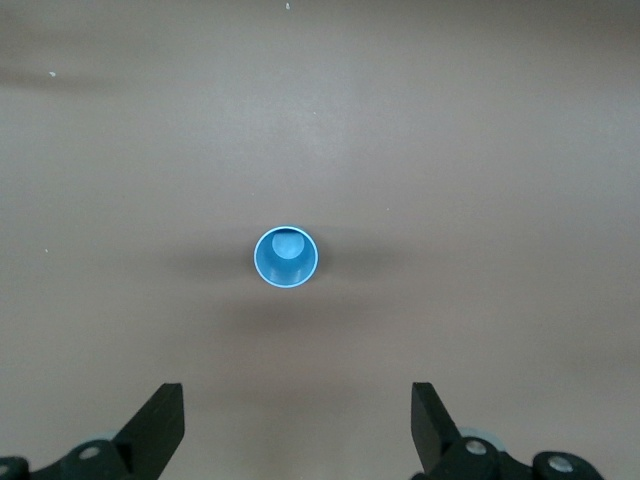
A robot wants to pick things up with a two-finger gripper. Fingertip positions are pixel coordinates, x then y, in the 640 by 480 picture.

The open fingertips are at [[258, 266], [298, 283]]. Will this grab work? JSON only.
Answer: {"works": false, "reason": "slips"}

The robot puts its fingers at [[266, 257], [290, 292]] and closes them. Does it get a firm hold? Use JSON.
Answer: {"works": false, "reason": "slips"}

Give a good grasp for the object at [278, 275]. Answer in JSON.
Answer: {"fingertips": [[251, 261], [319, 267]]}

